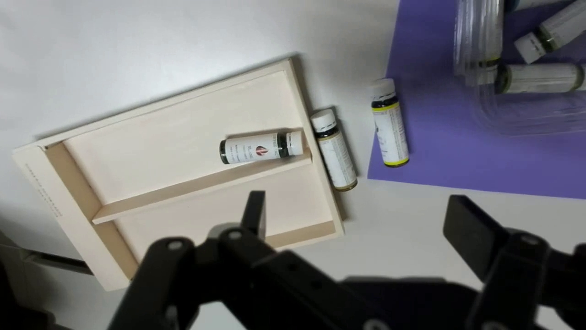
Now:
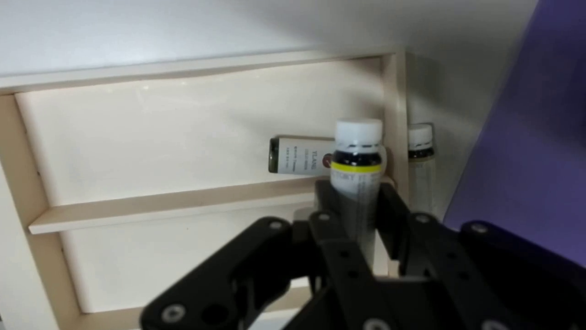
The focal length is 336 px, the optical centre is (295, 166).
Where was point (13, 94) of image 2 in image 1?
[61, 142]
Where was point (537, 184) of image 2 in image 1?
[434, 135]
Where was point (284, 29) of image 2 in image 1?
[213, 62]
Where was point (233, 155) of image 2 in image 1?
[203, 154]
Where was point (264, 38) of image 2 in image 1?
[202, 72]
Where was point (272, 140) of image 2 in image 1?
[221, 142]
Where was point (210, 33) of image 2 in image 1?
[166, 77]
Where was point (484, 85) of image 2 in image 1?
[371, 69]
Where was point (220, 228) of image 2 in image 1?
[208, 203]
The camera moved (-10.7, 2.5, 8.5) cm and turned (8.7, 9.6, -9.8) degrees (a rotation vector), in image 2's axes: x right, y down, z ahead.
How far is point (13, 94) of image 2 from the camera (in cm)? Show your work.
Same point in image 1: (61, 142)
Lens distortion: small
Without the rotation = (61, 142) rotated by (-8.7, -9.6, 9.8) degrees = (-27, 143)
Disparity in y = 143 - 94 = 49 px
Pixels from centre = 143 - 166 = -23 px
Depth = (focal length · move down - pixels from centre · move ahead) / disparity = (336 · 2.5 - (-23) · 8.5) / 49 = (840 - (-195.5)) / 49 = 1035.5 / 49 = 21.1 cm
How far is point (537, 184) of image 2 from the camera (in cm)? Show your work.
Same point in image 1: (434, 135)
Lens distortion: small
Without the rotation = (434, 135) rotated by (-8.7, -9.6, 9.8) degrees = (371, 205)
Disparity in x = 371 - 537 = -166 px
Pixels from centre = 371 - 295 = 76 px
Depth = (focal length · move right - pixels from centre · move ahead) / disparity = (336 · (-10.7) - 76 · 8.5) / (-166) = (-3595.2 - 646) / (-166) = -4241.2 / (-166) = 25.5 cm
